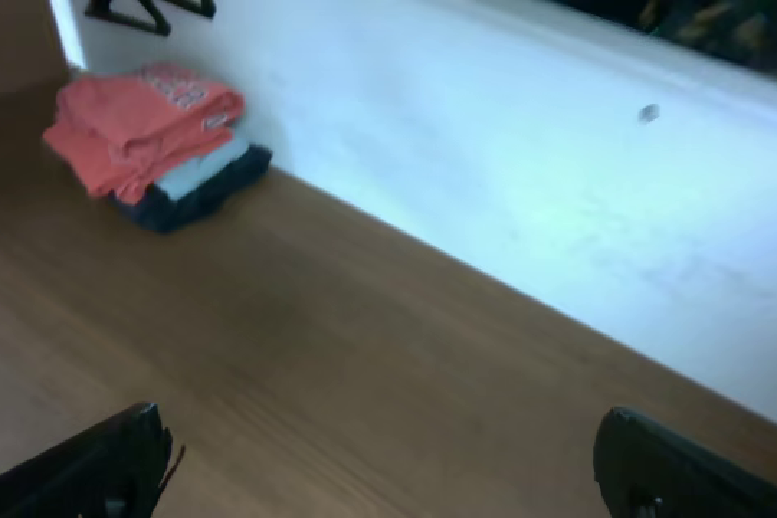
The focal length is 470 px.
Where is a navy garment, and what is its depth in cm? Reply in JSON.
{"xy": [161, 215], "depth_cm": 70.7}
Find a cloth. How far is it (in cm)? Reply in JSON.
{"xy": [197, 170], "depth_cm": 73.8}
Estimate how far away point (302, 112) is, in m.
0.792
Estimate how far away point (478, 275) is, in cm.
78.9
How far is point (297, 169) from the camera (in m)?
0.868
